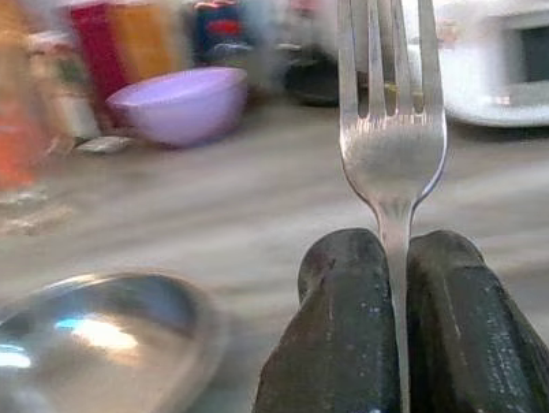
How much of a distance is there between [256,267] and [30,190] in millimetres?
249

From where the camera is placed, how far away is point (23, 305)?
0.32m

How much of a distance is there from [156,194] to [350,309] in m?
0.47

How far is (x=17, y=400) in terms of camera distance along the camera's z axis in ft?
0.93

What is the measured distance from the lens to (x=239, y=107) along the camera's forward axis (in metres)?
0.69

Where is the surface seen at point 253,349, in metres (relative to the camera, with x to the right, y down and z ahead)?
(-0.010, 0.070, 0.273)

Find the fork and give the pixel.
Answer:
(389,114)

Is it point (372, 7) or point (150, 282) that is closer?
point (372, 7)

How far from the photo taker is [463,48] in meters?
0.46

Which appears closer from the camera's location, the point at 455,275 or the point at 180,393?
the point at 455,275

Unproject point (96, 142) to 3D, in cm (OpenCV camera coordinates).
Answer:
(-21.9, -7.8, 71.7)

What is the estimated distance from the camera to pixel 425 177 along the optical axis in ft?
0.36

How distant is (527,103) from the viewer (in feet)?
1.41

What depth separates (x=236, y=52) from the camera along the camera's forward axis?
2.321ft

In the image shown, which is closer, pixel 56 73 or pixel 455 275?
pixel 455 275

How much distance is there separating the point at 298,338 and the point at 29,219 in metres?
0.49

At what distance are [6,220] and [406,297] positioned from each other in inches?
19.24

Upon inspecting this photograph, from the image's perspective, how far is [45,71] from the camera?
71.5 cm
